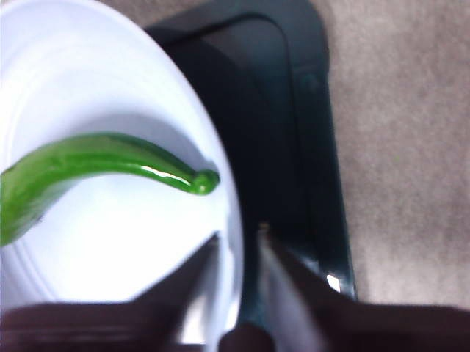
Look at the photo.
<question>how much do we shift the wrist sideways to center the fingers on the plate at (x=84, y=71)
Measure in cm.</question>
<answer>Something like 7.7 cm left.</answer>
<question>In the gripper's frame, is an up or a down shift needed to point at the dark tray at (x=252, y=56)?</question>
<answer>Move up.</answer>
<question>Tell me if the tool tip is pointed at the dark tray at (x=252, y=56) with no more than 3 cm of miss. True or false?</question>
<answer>false</answer>
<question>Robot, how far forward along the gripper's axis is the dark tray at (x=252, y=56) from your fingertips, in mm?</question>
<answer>Close to 38 mm.</answer>
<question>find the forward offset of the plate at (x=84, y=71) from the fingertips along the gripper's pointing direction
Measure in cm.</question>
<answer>Looks like 6.5 cm.</answer>
